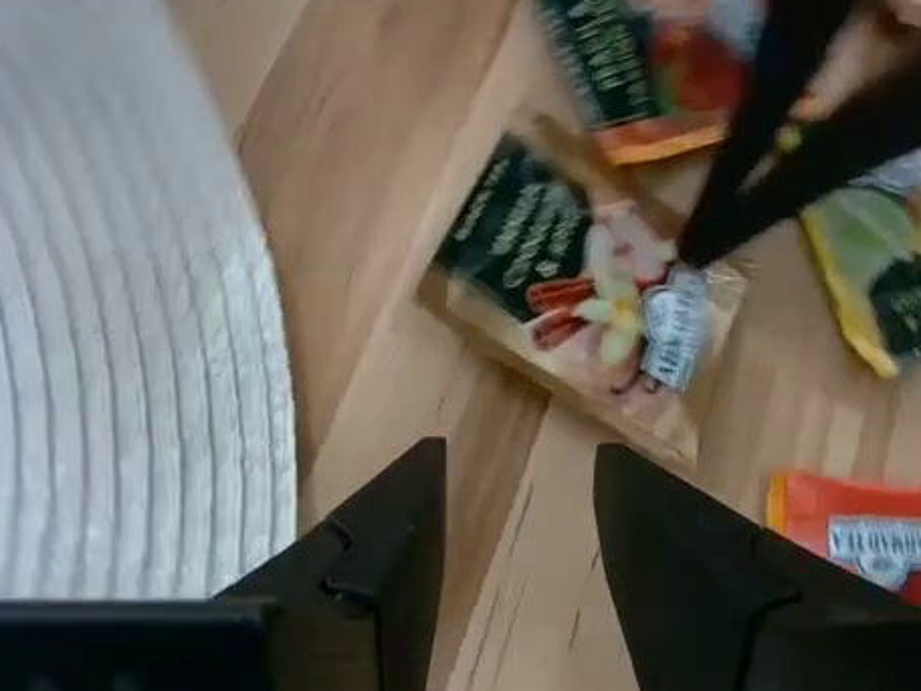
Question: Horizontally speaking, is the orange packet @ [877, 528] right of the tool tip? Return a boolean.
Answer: true

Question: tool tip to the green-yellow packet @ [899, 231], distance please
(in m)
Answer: 0.147 m

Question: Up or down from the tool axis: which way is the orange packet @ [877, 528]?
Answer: down

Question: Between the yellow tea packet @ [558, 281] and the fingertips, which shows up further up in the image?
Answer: the yellow tea packet @ [558, 281]

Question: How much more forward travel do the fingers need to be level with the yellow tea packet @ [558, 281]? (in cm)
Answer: 5.6 cm

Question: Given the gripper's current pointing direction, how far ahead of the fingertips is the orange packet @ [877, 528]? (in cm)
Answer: 5.1 cm

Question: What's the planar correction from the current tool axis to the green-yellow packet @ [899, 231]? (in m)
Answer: right: 0.112 m, then up: 0.027 m

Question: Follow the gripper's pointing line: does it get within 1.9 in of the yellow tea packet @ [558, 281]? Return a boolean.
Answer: true

